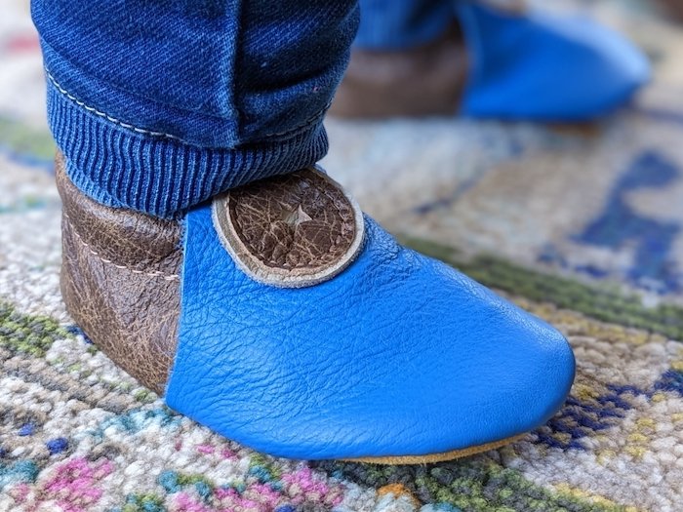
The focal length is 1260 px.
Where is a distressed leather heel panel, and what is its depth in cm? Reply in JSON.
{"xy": [121, 284], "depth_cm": 31.5}
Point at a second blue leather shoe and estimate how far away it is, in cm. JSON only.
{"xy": [307, 327], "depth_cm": 29.9}
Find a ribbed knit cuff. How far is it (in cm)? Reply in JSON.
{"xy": [165, 158], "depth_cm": 29.3}
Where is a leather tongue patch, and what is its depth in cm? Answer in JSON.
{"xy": [291, 228], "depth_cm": 30.8}
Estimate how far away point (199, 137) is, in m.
0.289
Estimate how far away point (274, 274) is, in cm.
30.0
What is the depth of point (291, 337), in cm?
29.9
